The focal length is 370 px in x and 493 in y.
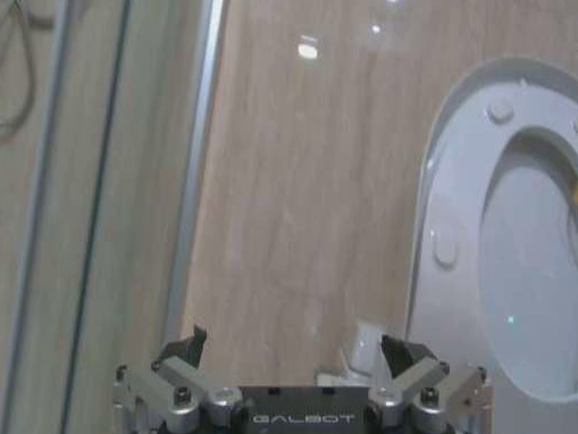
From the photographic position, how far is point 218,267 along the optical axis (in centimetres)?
76.4

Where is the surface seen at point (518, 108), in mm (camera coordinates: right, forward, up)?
(332, 545, 118)

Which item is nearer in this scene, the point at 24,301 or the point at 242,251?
the point at 24,301

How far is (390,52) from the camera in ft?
2.59

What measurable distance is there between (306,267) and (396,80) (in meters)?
0.35

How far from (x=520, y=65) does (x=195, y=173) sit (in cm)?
58.2

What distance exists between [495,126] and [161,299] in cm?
62.0

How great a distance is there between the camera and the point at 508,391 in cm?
46.2

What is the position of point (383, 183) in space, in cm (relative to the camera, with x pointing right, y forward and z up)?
(19.4, 77.9, 5.2)

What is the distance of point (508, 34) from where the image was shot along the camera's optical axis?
0.79 metres

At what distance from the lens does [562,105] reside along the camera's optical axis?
1.813 feet

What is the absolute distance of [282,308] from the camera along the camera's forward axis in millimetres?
763

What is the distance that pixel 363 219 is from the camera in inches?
30.51

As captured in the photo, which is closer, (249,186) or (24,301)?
(24,301)

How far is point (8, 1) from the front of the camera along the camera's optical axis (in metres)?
0.82

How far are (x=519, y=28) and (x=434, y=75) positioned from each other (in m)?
0.19

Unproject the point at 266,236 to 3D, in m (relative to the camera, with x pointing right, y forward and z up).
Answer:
(-0.051, 0.769, -0.032)

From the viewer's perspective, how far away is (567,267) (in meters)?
0.53

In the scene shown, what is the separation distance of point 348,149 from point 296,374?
0.37m

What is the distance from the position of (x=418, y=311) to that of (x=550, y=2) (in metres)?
0.65
